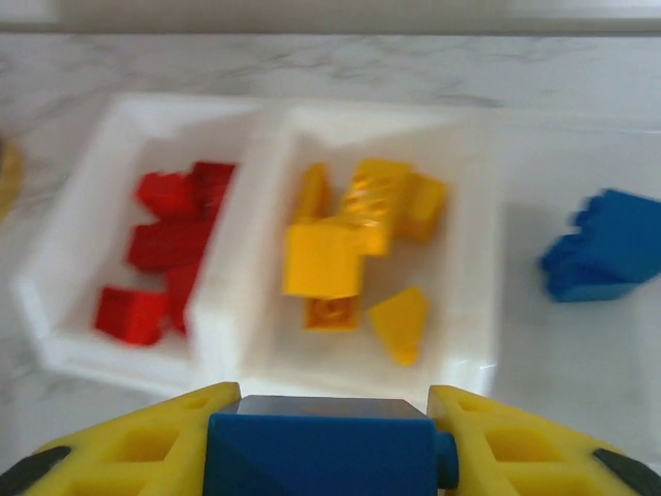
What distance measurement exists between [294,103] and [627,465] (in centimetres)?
23.2

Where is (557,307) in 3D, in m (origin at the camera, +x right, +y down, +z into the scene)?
(0.140, 0.034, 0.249)

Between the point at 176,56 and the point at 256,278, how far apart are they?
0.997ft

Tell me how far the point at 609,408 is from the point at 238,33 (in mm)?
460

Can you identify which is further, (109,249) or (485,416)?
(109,249)

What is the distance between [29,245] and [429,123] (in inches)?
12.89

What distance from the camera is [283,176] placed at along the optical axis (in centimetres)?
24.2

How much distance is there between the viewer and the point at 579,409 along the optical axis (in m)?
0.224

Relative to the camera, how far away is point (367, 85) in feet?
1.160

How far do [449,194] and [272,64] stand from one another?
0.750 ft

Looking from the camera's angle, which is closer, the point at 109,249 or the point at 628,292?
the point at 628,292

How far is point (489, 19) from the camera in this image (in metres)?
0.370

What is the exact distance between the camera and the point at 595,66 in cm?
32.8

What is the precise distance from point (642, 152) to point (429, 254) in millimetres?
141

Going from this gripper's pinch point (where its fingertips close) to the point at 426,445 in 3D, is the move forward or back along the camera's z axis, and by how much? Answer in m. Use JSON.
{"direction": "back", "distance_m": 0.024}

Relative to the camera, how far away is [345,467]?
68 millimetres

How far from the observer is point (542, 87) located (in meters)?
0.326

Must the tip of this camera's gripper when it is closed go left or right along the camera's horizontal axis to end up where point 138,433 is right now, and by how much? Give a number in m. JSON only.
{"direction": "left", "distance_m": 0.034}

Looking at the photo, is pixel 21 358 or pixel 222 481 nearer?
pixel 222 481

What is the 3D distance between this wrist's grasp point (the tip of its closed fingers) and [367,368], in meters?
0.162

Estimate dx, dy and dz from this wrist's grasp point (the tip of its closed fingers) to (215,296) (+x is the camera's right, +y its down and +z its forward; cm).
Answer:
(-5.7, -1.4, 10.6)

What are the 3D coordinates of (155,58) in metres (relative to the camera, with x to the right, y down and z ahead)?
(-0.179, -0.197, 0.412)

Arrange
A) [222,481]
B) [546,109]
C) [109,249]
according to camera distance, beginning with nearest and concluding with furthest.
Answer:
[222,481] < [109,249] < [546,109]

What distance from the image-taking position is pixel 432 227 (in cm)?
26.6

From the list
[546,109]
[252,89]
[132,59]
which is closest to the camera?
[546,109]

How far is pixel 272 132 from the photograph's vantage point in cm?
24.0

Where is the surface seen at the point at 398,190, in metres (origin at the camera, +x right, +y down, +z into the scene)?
(0.041, -0.036, 0.243)
